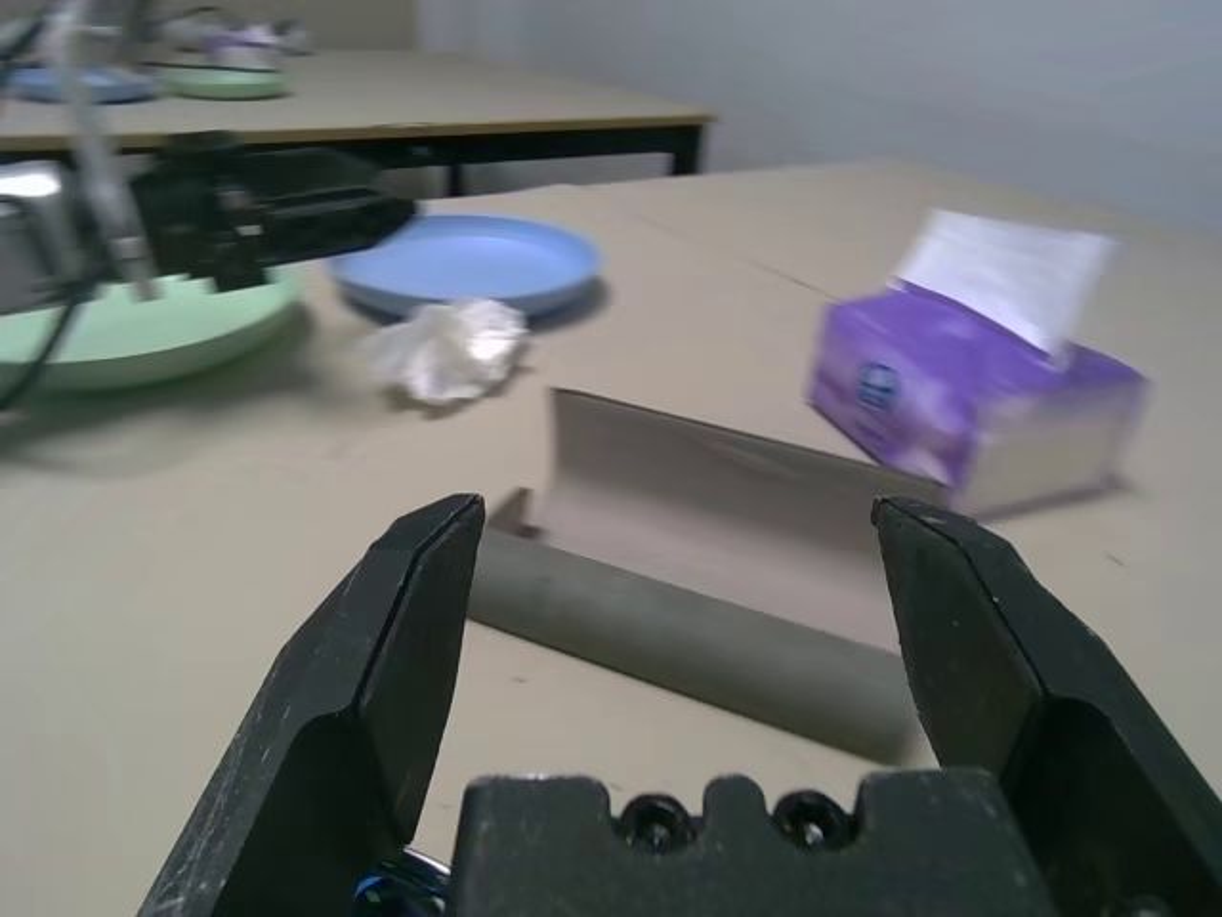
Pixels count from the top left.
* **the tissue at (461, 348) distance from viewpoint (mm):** 397
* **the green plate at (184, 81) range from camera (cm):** 118.0
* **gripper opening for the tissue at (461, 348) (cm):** 5.1
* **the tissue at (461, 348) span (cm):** 8.6
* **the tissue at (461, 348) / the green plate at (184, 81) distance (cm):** 111.0
